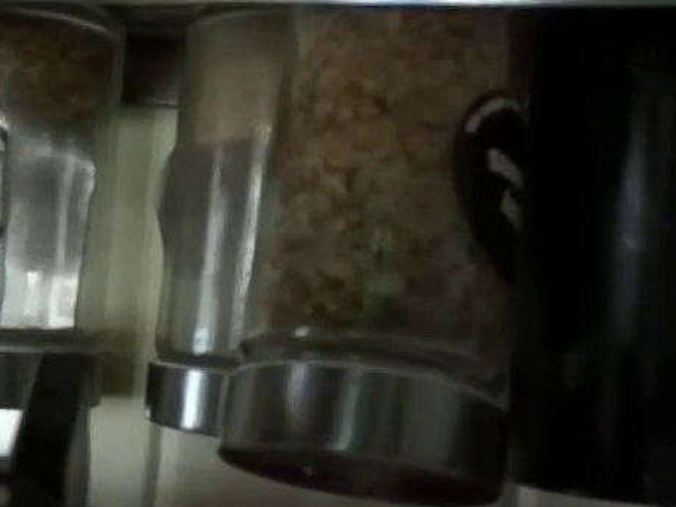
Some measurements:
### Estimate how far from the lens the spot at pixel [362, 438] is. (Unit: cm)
16.5

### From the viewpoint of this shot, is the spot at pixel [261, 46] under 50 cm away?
yes

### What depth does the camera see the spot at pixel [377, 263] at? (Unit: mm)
172

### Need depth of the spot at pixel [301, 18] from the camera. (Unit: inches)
7.6

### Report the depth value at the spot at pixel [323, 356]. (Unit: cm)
16.9

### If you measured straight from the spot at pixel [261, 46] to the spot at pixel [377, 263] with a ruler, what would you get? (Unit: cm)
5.8

